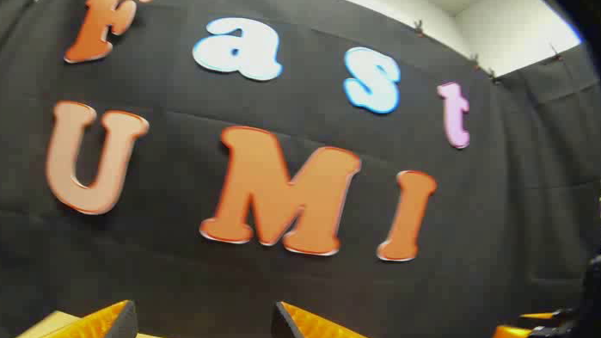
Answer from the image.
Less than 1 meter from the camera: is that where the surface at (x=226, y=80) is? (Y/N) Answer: Y.
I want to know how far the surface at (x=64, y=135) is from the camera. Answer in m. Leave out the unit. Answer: 0.550
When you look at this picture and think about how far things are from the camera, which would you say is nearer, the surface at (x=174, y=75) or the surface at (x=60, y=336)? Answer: surface at (x=60, y=336)
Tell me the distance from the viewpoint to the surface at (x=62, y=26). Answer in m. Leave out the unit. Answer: 0.545
